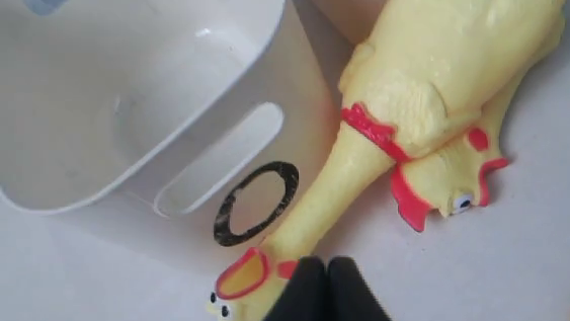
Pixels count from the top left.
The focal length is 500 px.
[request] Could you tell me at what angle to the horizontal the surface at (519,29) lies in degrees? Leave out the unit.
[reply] 62
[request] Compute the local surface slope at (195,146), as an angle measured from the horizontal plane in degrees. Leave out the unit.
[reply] 85
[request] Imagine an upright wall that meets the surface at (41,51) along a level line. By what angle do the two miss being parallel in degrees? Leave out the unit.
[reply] 4
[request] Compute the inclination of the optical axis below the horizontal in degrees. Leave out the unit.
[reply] 54
